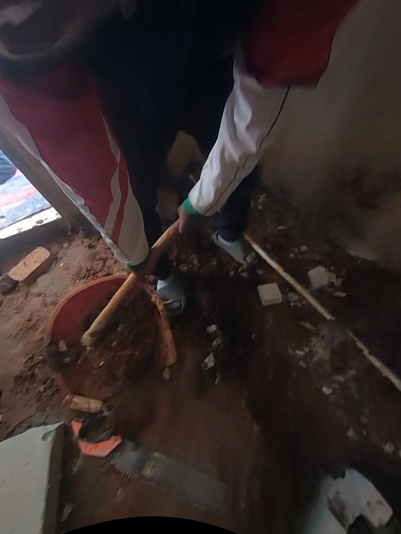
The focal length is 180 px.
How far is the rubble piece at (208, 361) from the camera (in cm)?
68.8
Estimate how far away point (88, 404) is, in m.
0.565
